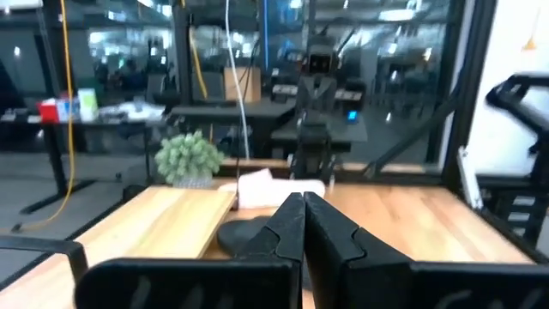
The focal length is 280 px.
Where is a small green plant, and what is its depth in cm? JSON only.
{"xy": [190, 158], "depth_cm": 62.8}
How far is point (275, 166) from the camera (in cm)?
83.3
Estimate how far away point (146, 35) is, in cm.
308.0
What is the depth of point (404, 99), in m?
2.758
